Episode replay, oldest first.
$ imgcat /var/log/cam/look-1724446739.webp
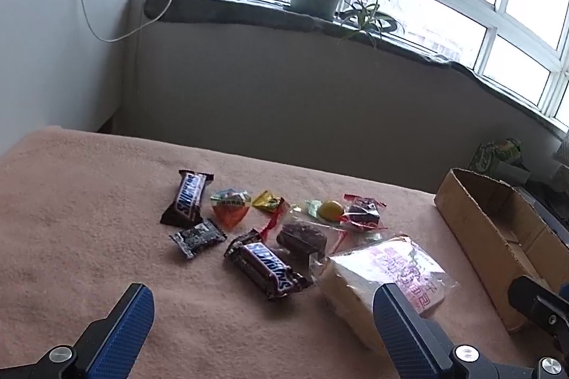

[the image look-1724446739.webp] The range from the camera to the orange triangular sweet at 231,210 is 33 cm.
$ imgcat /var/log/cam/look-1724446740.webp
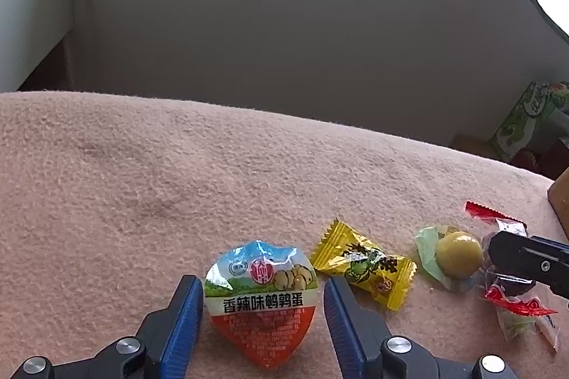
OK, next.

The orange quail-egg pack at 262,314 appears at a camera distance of 11 cm.
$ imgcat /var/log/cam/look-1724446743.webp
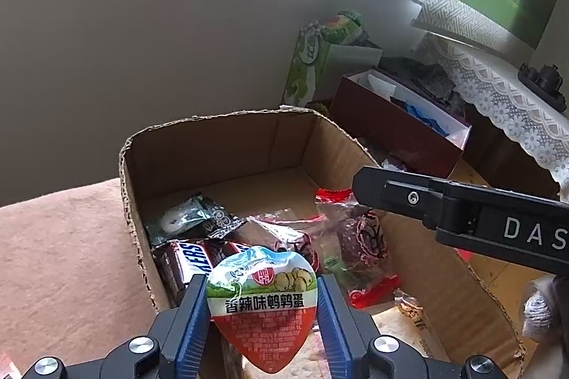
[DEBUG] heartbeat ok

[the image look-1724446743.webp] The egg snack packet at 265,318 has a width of 4 cm.
